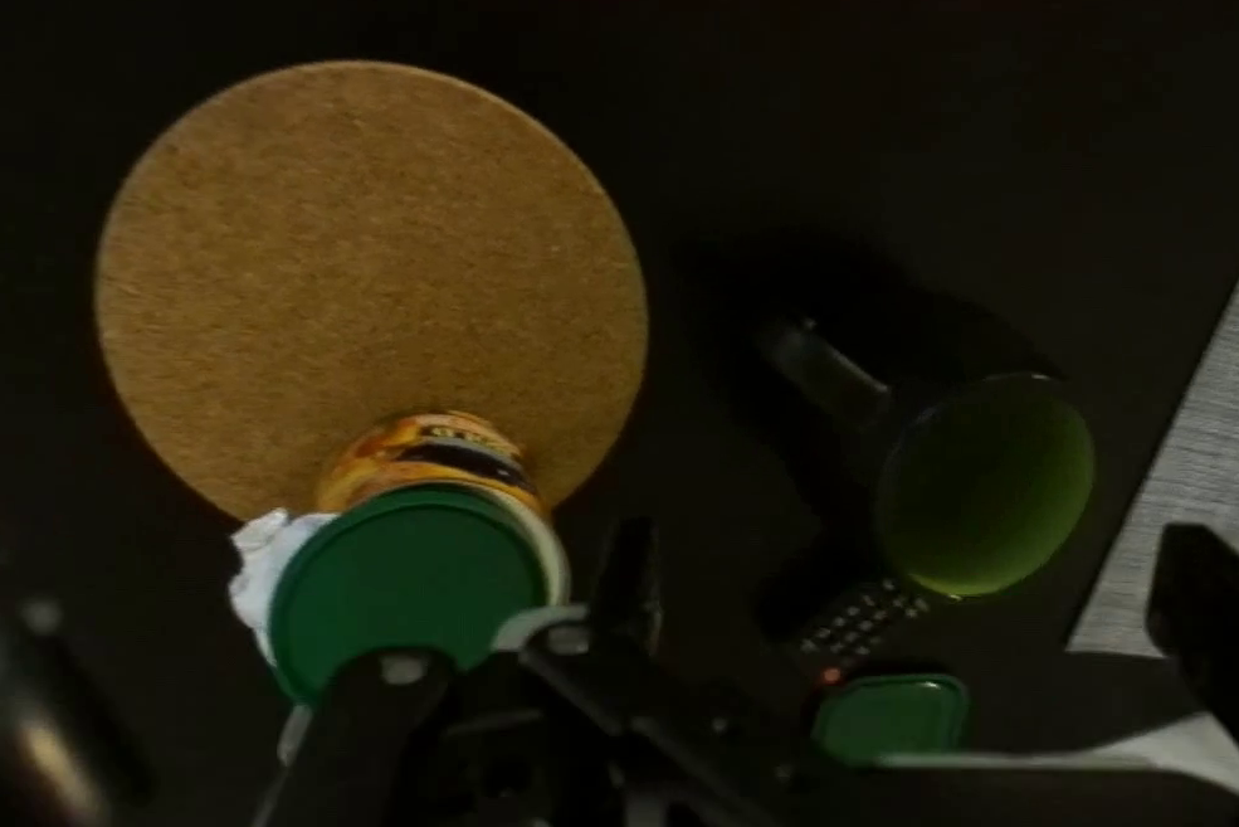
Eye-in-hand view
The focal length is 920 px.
Operator: how wide the tan disc @ (370, 270) is? (in m) Return JSON.
Robot: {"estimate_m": 0.122}
Operator: Need depth of the green lid @ (414, 574) from the camera. (in m) Return JSON.
Robot: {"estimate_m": 0.295}
